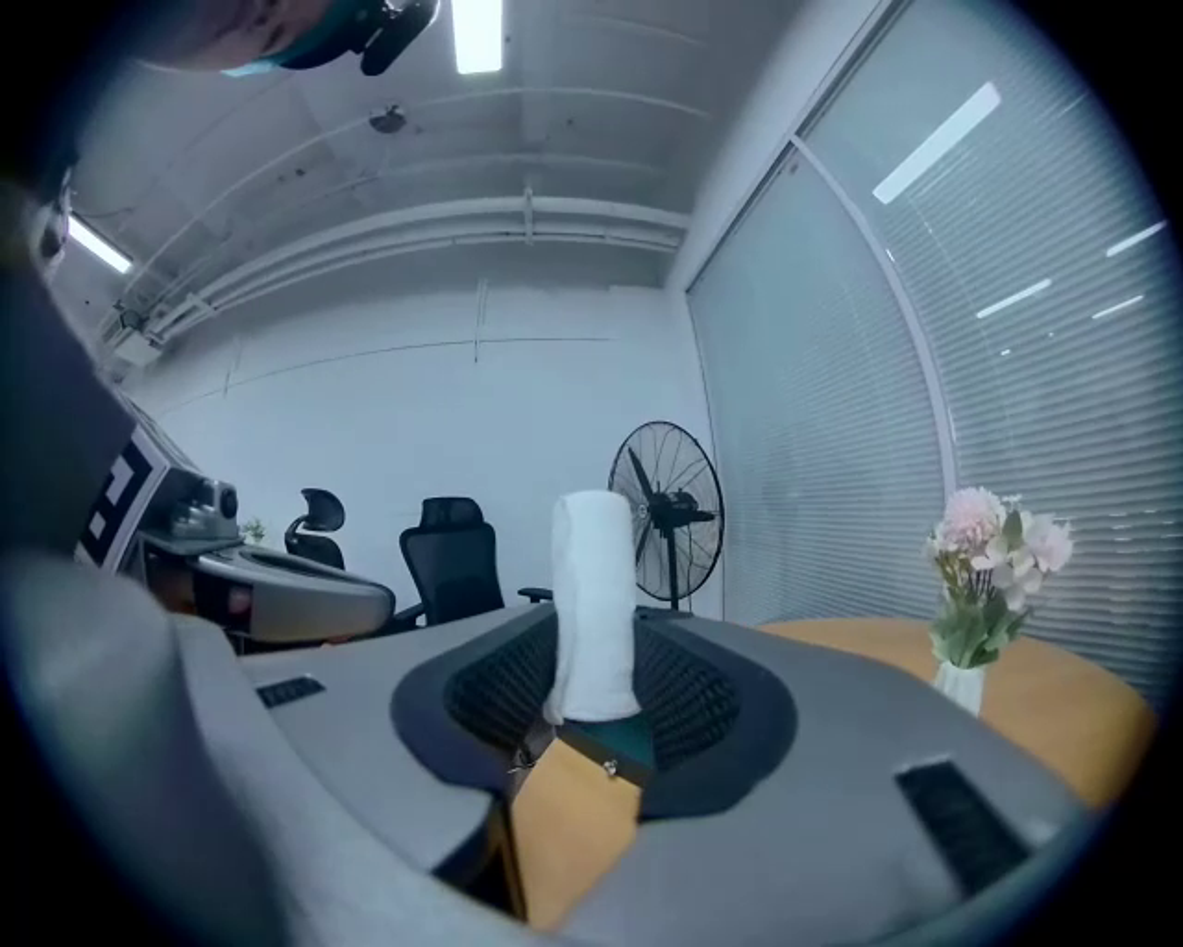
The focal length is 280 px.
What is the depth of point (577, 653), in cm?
9.4
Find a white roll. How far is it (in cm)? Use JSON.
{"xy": [596, 602], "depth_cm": 10.0}
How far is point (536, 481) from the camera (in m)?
1.648
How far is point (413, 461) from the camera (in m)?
1.551
